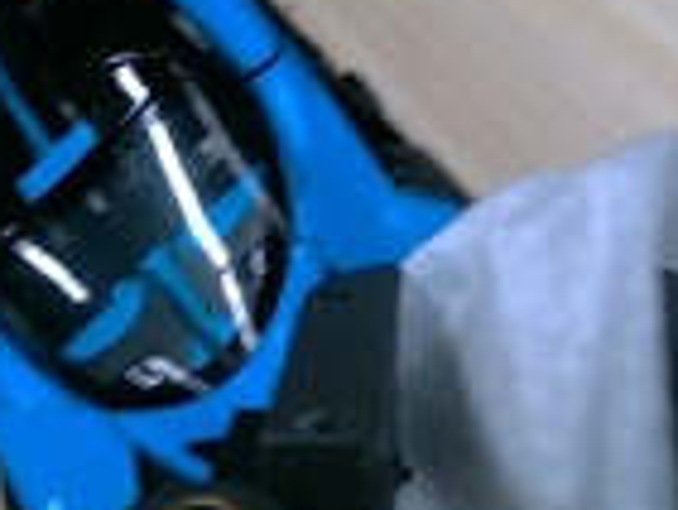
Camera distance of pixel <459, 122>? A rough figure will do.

From the lens, pixel <459, 122> is about 17 cm away.

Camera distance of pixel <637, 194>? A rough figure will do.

From the lens, pixel <637, 194> is about 10 cm away.

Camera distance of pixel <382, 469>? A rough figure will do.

From the lens, pixel <382, 469> is about 7 cm away.

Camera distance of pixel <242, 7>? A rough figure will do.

From the lens, pixel <242, 7> is about 15 cm away.

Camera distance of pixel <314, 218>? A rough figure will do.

From the lens, pixel <314, 218> is about 13 cm away.

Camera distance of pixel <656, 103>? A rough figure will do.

From the lens, pixel <656, 103> is about 16 cm away.

